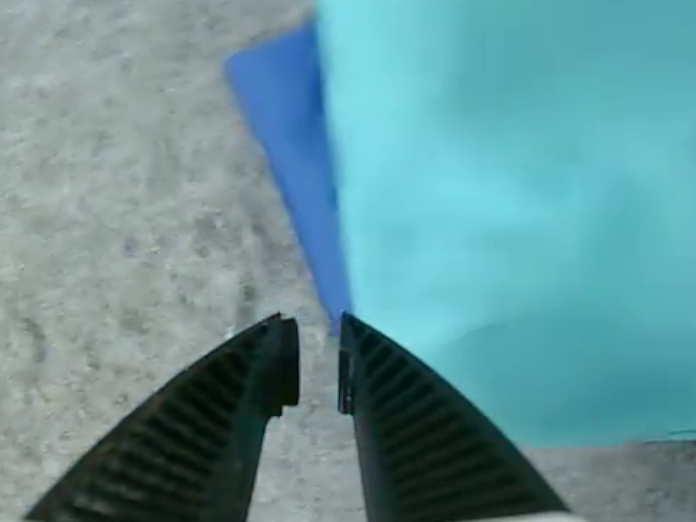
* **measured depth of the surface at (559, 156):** 18.2 cm
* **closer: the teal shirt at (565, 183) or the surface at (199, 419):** the surface at (199, 419)
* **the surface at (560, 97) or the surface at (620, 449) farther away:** the surface at (620, 449)
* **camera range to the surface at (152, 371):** 25.5 cm
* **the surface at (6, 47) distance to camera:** 23.4 cm
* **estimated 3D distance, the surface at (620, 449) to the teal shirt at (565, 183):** 11.9 cm
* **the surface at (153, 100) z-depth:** 23.4 cm
